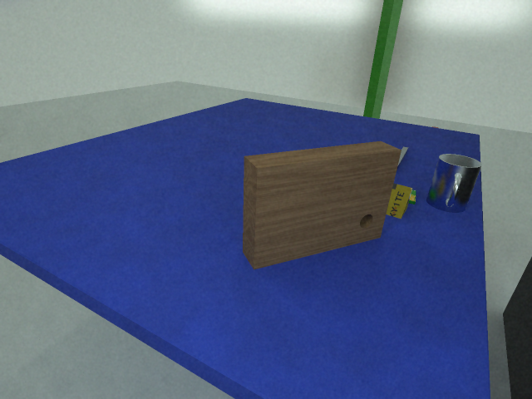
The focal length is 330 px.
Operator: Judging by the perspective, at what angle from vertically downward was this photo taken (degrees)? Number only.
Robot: 63
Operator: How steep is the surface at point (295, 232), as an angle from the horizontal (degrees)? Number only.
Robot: 90
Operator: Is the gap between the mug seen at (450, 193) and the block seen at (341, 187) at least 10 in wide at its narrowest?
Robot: No.
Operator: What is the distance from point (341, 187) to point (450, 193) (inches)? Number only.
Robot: 11
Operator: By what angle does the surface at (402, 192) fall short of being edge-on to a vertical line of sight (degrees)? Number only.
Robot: 49
